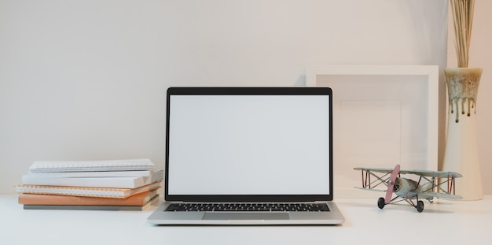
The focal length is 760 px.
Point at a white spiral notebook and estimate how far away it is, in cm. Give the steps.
Pixel: (90, 165)
Edge pixels: (29, 167), (153, 164)
Size in the image = √((153 − 29)² + (167 − 164)²) = 124 px
True size ≈ 22.4 cm
Depth = focal length × true size ÷ size in the image = 760 × 22.4 ÷ 124 = 137.3 cm
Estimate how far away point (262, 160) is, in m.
1.389
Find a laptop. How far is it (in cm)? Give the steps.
Pixel: (248, 157)
Edge pixels: (167, 158), (332, 154)
Size in the image = √((332 − 167)² + (158 − 154)²) = 165 px
True size ≈ 30.0 cm
Depth = focal length × true size ÷ size in the image = 760 × 30.0 ÷ 165 = 138.2 cm
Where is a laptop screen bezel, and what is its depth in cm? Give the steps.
Pixel: (249, 93)
Edge pixels: (166, 142), (331, 143)
Size in the image = √((331 − 166)² + (143 − 142)²) = 165 px
True size ≈ 30.2 cm
Depth = focal length × true size ÷ size in the image = 760 × 30.2 ÷ 165 = 139.1 cm
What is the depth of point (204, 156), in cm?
138.9
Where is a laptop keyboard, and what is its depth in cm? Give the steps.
Pixel: (247, 207)
Edge pixels: (164, 210), (328, 207)
Size in the image = √((328 − 164)² + (210 − 207)²) = 164 px
True size ≈ 28.3 cm
Depth = focal length × true size ÷ size in the image = 760 × 28.3 ÷ 164 = 131.1 cm
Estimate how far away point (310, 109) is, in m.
1.394
